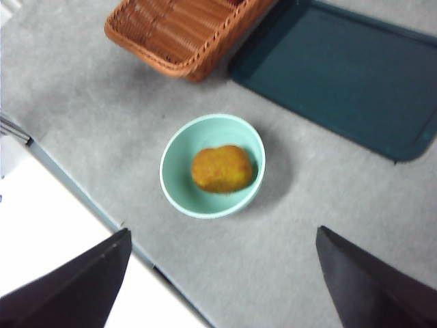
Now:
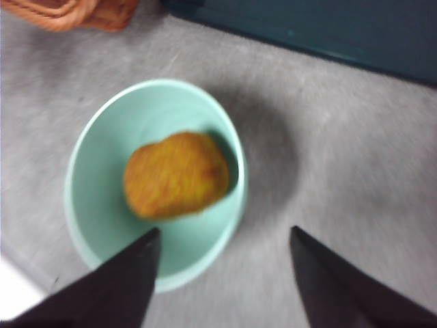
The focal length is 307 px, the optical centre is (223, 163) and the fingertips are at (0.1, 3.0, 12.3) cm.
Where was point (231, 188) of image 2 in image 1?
[250, 182]
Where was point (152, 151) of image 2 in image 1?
[212, 151]
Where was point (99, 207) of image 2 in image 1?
[173, 177]
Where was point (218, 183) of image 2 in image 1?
[246, 175]
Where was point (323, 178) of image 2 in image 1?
[304, 187]
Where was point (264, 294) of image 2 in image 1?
[258, 245]
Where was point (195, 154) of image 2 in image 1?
[237, 157]
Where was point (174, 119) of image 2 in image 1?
[225, 138]
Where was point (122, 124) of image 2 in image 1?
[196, 135]
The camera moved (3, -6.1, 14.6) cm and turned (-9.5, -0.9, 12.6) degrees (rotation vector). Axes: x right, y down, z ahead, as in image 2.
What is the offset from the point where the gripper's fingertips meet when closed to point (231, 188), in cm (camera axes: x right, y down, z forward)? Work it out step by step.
Same point in image 1: (250, 182)
Lens distortion: small
Without the rotation = (250, 182) rotated by (9.5, 0.9, -12.6) degrees = (253, 124)
Parallax in y = 124 - 188 = -64 px
Pixels from centre = 124 - 163 = -39 px
Depth = (focal length * move down - pixels from centre * move ahead) / parallax = (307 * (-6.1) - (-39) * 14.6) / (-64) = (-1872.7 - (-569.4)) / (-64) = -1303.3 / (-64) = 20.4 cm
Right of the camera = (x - centre x) * depth / focal length = (231 - 223) * 20.4 / 307 = 0.5 cm
Down from the camera = (y - centre y) * depth / focal length = (188 - 163) * 20.4 / 307 = 1.7 cm
Offset = (right, down, depth) - fingertips = (0.5, 1.7, 20.4) - (0.1, 3.0, 12.3) = (0.4, -1.3, 8.1) cm
If I closed now, would that point be between the fingertips? no
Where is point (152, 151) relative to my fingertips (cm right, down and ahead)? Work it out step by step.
Same point in image 1: (212, 151)
Lens distortion: small
Without the rotation = (212, 151) rotated by (9.5, 0.9, -12.6) degrees = (209, 102)
Parallax in x = 209 - 152 = 57 px
Pixels from centre = 209 - 223 = -14 px
Depth = (focal length * move right - pixels from centre * move ahead) / parallax = (307 * 3 - (-14) * 14.6) / 57 = (921 - (-204.4)) / 57 = 1125.4 / 57 = 19.7 cm
Right of the camera = (x - centre x) * depth / focal length = (152 - 223) * 19.7 / 307 = -4.6 cm
Down from the camera = (y - centre y) * depth / focal length = (151 - 163) * 19.7 / 307 = -0.8 cm
Offset = (right, down, depth) - fingertips = (-4.6, -0.8, 19.7) - (0.1, 3.0, 12.3) = (-4.7, -3.8, 7.4) cm
If I closed now, would that point be between the fingertips? no
